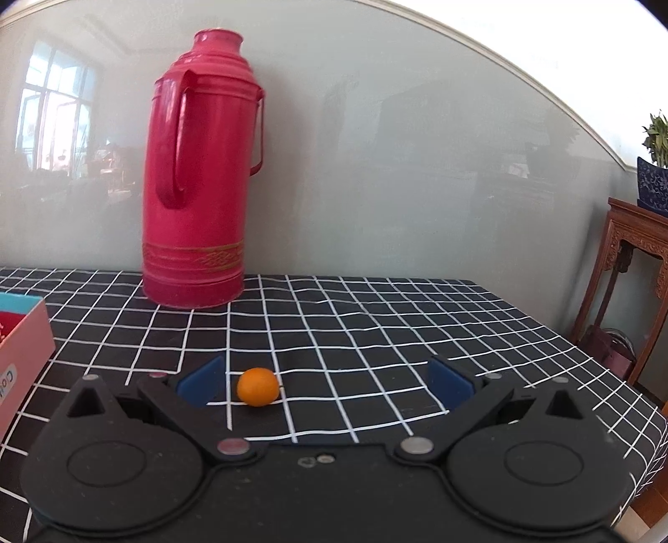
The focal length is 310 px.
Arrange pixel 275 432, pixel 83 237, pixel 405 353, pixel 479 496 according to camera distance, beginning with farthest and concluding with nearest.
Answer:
1. pixel 83 237
2. pixel 405 353
3. pixel 275 432
4. pixel 479 496

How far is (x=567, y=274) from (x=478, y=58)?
2.411 feet

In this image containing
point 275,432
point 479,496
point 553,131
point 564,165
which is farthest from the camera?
point 564,165

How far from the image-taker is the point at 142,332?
11.40 inches

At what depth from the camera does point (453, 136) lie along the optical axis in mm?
535

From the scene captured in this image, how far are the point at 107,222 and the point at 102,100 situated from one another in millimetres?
210

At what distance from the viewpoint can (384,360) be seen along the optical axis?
32.0 cm

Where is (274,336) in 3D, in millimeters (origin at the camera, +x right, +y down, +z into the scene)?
(-57, 57, 333)

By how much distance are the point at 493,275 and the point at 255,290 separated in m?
0.571

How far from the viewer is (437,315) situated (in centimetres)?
45.0

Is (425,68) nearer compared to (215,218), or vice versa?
(215,218)

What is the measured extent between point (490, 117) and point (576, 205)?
480 millimetres

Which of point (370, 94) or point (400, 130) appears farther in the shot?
point (400, 130)

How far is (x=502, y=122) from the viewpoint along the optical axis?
1.813 feet

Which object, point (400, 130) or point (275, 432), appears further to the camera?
point (400, 130)

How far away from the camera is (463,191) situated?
58.4cm

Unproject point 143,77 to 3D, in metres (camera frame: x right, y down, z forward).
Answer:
(-0.291, -0.328, 0.349)

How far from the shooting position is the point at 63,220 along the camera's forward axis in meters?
0.382

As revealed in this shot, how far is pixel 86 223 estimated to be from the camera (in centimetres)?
40.0

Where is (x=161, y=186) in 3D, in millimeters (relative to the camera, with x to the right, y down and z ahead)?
(-169, -100, 277)

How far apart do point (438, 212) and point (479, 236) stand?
13.5 centimetres

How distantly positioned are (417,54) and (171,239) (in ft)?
1.759

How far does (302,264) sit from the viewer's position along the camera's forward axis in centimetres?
53.9
